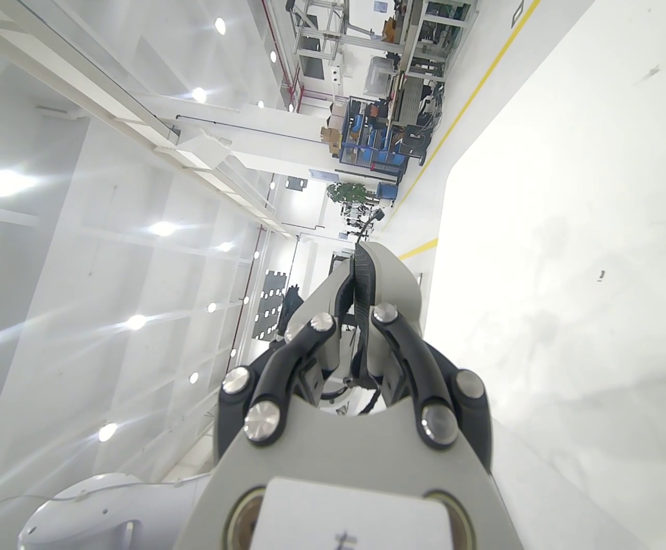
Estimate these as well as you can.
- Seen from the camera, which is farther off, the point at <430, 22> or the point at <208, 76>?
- The point at <208, 76>.
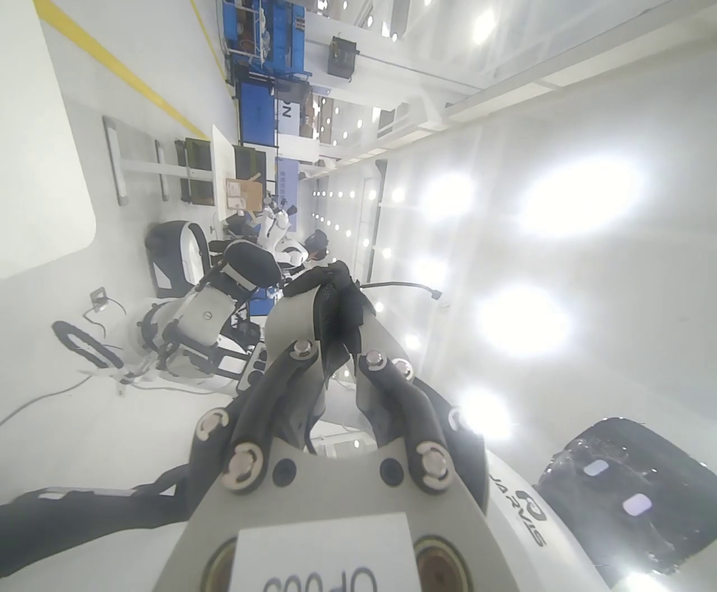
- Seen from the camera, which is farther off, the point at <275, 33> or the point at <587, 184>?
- The point at <275, 33>.
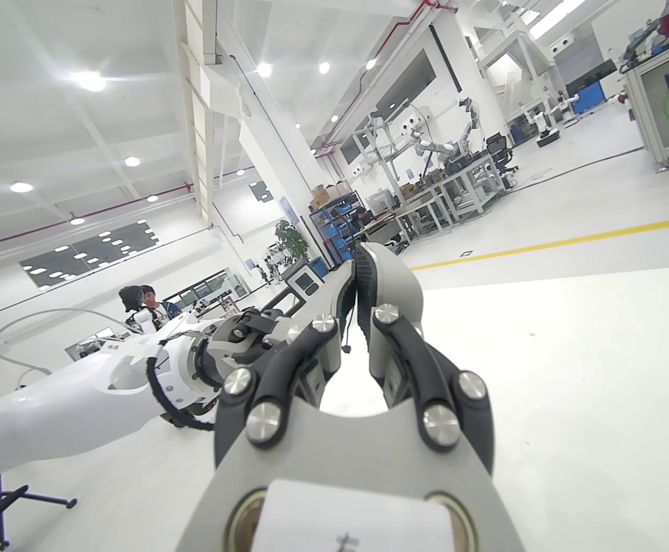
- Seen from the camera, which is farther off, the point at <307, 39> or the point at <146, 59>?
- The point at <307, 39>.
